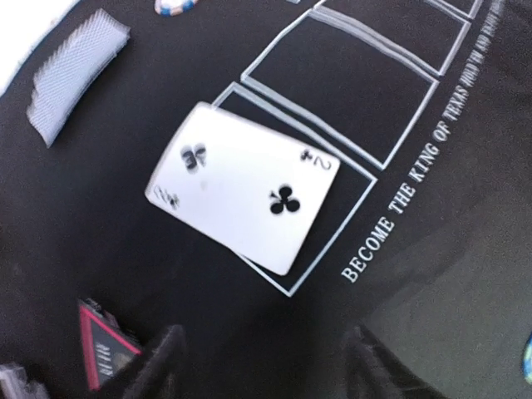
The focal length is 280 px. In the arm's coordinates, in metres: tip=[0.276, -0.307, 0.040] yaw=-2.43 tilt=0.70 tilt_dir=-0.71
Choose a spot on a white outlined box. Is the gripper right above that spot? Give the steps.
White outlined box: at (361, 37)
Going straight down, the gripper lands at: (272, 323)
Offset right in the image ≈ 0.057 m
Offset up in the image ≈ 0.159 m
Image right, in the arm's axes = (cos(yaw), sin(yaw)) = (cos(-2.43), sin(-2.43)) = (-0.757, -0.653)
Image up, in the arm's axes = (-sin(yaw), cos(yaw)) = (0.653, -0.757)
Move = offset right · image right + offset up · image up = 0.057 · (-0.757, -0.653) + 0.159 · (0.653, -0.757) = (0.061, -0.158) m
Target = tip + move = (0.276, -0.307) + (0.061, -0.158) = (0.337, -0.465) m
Distance to move = √(0.061² + (-0.158)²) = 0.169 m
Lined up (within 0.02 m)? 0.169 ≥ 0.02, so no
